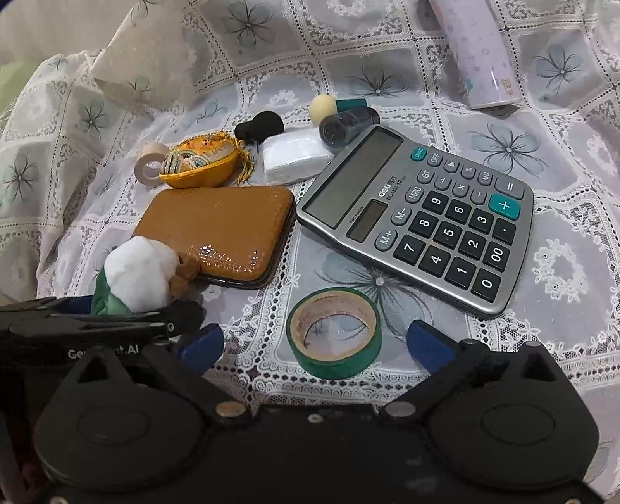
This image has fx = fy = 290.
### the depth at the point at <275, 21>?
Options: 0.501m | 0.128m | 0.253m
0.253m

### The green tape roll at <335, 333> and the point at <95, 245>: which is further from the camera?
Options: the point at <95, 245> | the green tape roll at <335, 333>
the point at <95, 245>

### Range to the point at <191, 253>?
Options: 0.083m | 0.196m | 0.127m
0.196m

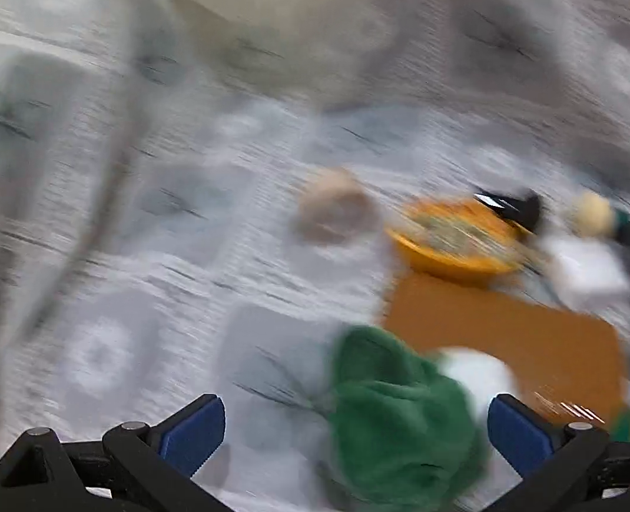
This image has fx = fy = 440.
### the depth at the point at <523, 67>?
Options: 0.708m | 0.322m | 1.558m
0.322m

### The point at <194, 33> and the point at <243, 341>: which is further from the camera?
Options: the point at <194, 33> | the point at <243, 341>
the point at <194, 33>

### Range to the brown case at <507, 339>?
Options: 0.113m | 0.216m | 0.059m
0.216m

